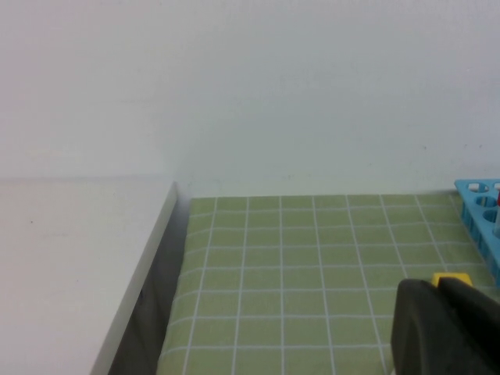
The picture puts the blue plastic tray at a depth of 601 mm.
